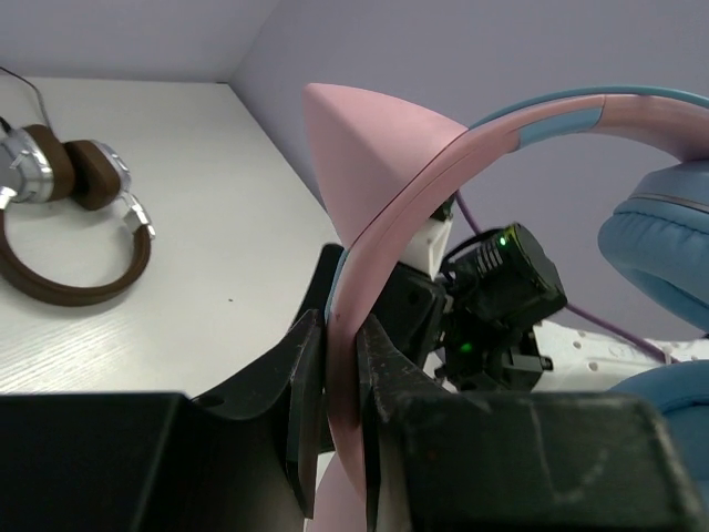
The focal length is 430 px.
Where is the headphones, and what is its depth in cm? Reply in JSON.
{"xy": [42, 171], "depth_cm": 43.5}
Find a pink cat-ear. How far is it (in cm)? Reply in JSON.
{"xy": [372, 139], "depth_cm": 11.8}
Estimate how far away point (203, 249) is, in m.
0.60
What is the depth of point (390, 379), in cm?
8.6
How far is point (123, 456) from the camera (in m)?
0.03
